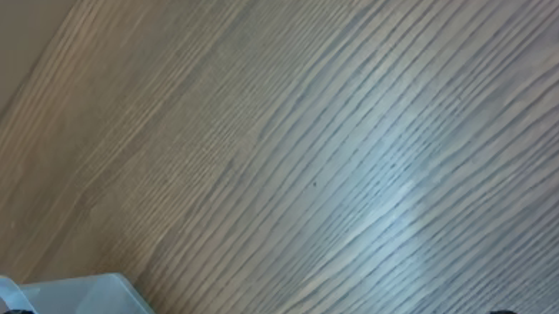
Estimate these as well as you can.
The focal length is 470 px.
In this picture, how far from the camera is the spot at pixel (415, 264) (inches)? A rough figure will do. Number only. 14
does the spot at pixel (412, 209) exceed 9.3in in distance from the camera Yes.
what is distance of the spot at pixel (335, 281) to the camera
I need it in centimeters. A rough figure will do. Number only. 37
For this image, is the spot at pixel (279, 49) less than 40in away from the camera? Yes.
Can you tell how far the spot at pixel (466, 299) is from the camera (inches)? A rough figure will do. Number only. 13
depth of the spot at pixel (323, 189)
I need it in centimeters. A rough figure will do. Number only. 38
